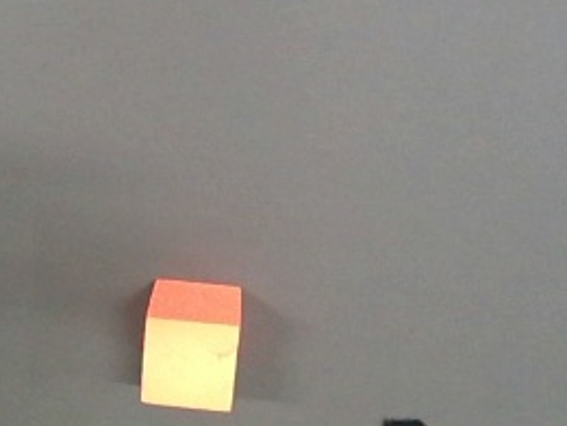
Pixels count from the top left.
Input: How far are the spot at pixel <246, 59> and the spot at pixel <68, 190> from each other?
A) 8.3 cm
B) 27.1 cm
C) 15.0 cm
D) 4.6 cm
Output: C
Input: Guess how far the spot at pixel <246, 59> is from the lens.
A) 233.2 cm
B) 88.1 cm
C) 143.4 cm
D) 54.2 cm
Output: D
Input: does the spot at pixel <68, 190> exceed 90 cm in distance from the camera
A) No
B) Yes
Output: A
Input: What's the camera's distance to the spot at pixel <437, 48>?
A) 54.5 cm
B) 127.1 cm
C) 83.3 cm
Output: A
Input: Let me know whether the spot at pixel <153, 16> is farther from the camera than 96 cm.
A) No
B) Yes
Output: A
